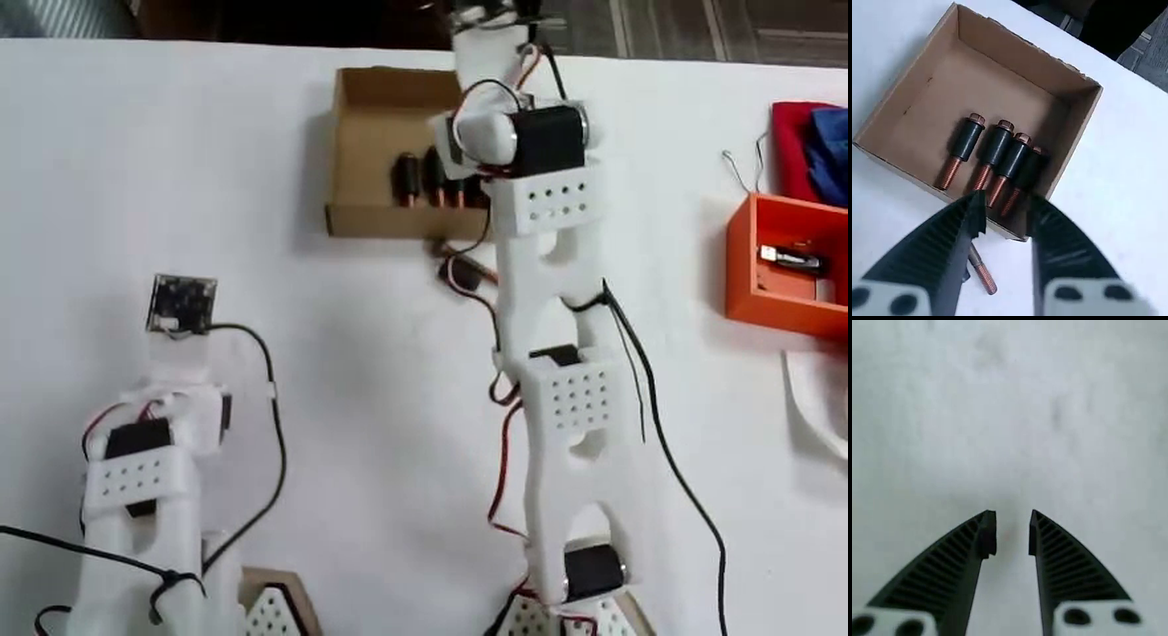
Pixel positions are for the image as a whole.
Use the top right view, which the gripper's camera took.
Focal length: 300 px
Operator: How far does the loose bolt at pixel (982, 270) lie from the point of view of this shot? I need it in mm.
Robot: Roughly 255 millimeters from the viewpoint.
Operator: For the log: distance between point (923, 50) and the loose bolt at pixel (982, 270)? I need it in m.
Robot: Around 0.194 meters.
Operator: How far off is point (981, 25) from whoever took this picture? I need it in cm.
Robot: Close to 27.2 centimeters.
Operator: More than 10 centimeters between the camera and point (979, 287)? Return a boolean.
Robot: True
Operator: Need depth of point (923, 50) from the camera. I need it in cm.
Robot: Its depth is about 24.9 centimeters.
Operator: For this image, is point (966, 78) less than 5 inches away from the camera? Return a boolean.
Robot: False
